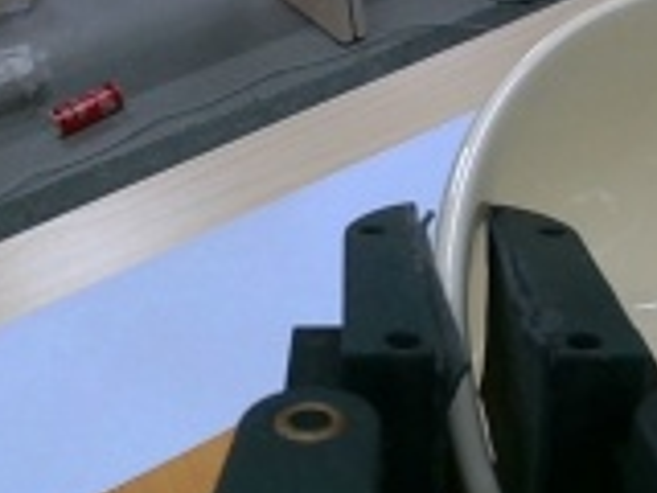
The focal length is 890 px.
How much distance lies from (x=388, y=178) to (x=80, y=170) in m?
1.380

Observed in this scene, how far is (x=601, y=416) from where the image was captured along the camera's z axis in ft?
0.240

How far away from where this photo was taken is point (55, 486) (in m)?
0.332

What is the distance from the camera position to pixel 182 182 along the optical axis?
1.626 feet

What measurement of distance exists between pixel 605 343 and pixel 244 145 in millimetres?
451

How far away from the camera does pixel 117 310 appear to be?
1.303 feet

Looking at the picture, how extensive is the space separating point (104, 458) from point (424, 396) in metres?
0.285

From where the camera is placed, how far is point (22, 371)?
0.378 meters

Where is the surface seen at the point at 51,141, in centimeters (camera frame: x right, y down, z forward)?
(-55.2, -21.1, 181.2)

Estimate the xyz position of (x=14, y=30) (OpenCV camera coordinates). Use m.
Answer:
(-0.777, -0.538, 2.241)

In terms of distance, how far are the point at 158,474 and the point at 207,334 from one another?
0.230ft

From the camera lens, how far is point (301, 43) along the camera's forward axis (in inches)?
77.69

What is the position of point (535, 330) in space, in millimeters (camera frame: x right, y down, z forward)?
(18, 7, 77)

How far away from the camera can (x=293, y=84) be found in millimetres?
1844

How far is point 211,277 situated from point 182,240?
60mm

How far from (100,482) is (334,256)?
0.137 metres

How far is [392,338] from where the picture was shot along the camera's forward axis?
80 millimetres

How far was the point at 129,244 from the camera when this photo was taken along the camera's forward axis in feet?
1.511
